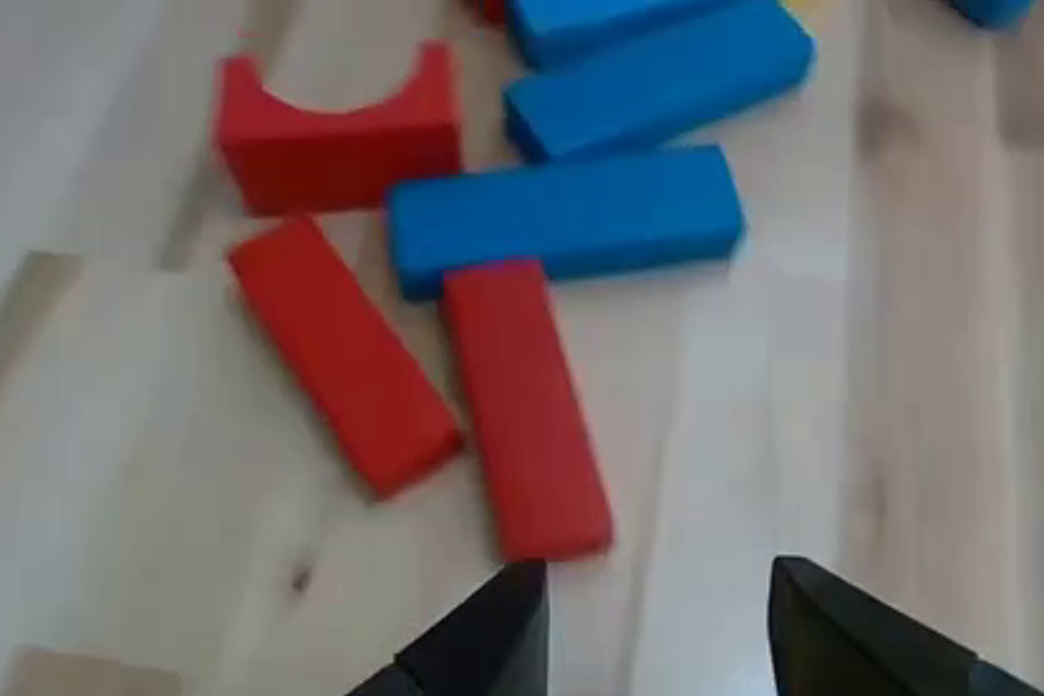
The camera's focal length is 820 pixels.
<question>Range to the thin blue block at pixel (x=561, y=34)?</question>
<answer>Along the camera's viewing axis, the thin blue block at pixel (x=561, y=34) is 235 millimeters out.</answer>
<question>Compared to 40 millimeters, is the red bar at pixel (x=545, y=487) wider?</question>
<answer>No</answer>
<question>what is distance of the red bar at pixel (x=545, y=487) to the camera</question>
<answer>The distance from the camera to the red bar at pixel (x=545, y=487) is 181 millimeters.</answer>
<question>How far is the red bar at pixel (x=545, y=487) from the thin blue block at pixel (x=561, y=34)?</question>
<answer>Measured point to point, the red bar at pixel (x=545, y=487) and the thin blue block at pixel (x=561, y=34) are 140 millimeters apart.</answer>
